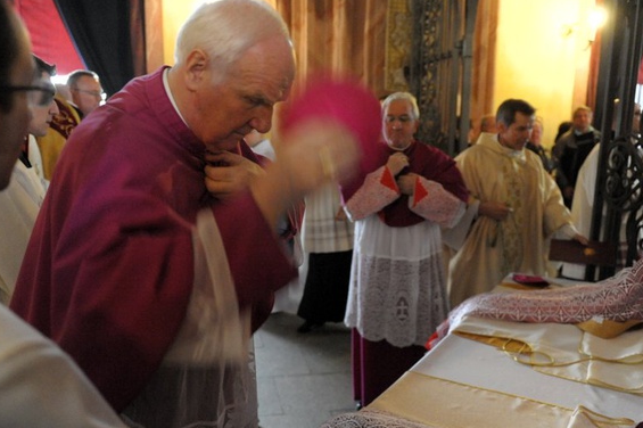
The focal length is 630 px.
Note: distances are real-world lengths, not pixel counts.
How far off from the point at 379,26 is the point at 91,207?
5007mm

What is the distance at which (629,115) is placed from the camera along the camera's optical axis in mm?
3103

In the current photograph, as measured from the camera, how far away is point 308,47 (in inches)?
224

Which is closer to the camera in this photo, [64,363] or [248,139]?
[64,363]

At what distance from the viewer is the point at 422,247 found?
350cm

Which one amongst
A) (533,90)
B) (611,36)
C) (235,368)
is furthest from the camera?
(533,90)

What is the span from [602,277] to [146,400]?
2.77 meters

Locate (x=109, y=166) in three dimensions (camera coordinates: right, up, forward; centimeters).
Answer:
(-43, 10, 128)

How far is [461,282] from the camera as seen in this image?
3.98m

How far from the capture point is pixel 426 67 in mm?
5700

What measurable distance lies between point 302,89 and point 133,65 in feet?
16.2

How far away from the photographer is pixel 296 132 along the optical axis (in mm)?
1192

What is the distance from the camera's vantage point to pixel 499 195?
156 inches

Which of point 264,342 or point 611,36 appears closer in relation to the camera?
point 611,36

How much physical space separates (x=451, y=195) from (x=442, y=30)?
8.01 feet

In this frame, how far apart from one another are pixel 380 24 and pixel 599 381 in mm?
4506

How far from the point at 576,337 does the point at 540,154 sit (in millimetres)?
4780

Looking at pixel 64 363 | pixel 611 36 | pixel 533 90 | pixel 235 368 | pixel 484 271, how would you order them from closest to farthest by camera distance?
pixel 64 363
pixel 235 368
pixel 611 36
pixel 484 271
pixel 533 90

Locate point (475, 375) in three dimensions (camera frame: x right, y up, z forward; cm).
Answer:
(48, -50, 195)

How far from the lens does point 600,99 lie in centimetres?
777

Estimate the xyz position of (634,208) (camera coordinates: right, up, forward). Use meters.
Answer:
(1.47, 0.02, 2.98)

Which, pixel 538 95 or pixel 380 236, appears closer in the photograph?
pixel 380 236

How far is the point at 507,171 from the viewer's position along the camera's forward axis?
3981 millimetres
